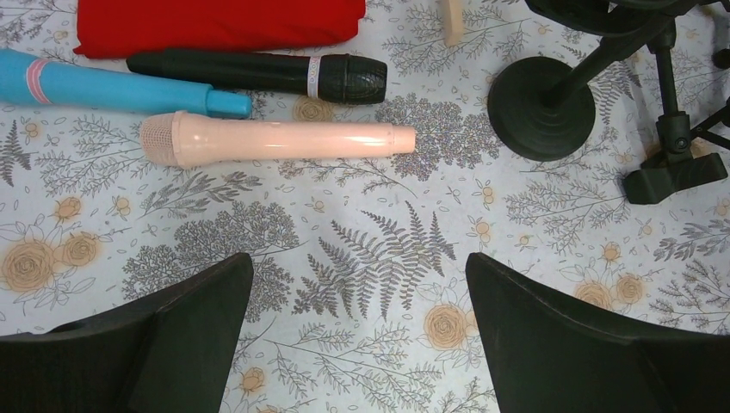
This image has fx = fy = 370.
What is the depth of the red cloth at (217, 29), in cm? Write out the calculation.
Actual size ≈ 25.1 cm
Edges: (77, 29), (357, 29)
Size in the image = 357 − 77 = 280 px
Distance = focal length × actual size ÷ size in the image = 370 × 25.1 ÷ 280 = 33.2 cm
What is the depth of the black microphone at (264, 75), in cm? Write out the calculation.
Actual size ≈ 22.9 cm
Edges: (132, 71), (386, 80)
Size in the image = √((386 − 132)² + (80 − 71)²) = 254 px
Distance = focal length × actual size ÷ size in the image = 370 × 22.9 ÷ 254 = 33.4 cm
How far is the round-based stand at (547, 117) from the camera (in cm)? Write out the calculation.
Actual size ≈ 10.7 cm
Edges: (504, 70), (577, 149)
Size in the image = √((577 − 504)² + (149 − 70)²) = 108 px
Distance = focal length × actual size ÷ size in the image = 370 × 10.7 ÷ 108 = 36.7 cm
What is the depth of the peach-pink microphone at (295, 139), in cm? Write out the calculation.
Actual size ≈ 22.9 cm
Edges: (140, 139), (414, 139)
Size in the image = 414 − 140 = 274 px
Distance = focal length × actual size ÷ size in the image = 370 × 22.9 ÷ 274 = 30.9 cm
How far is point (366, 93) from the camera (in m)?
0.332
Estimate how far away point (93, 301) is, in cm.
31.0
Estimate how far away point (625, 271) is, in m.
0.359
